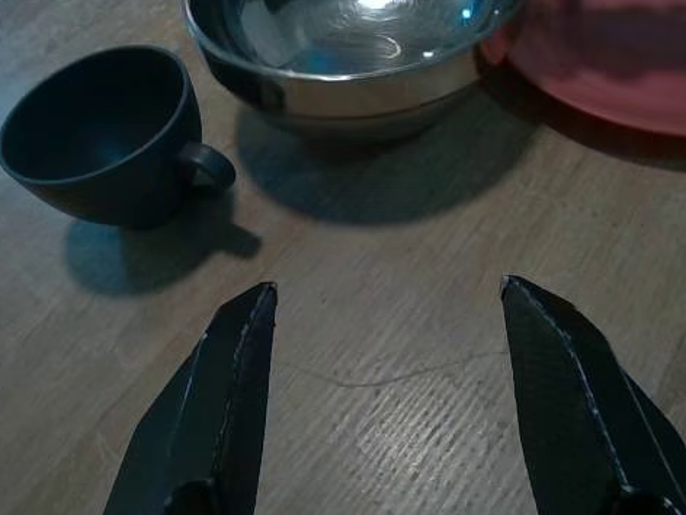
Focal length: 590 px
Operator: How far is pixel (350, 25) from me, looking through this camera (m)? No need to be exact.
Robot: 0.35 metres
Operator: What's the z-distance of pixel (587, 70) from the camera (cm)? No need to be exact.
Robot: 30 centimetres
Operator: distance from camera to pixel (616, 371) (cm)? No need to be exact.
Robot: 8 centimetres
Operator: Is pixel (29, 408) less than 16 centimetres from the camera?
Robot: nope
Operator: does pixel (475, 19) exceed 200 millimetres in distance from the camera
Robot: yep
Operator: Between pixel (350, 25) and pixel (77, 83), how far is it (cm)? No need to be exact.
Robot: 16 centimetres
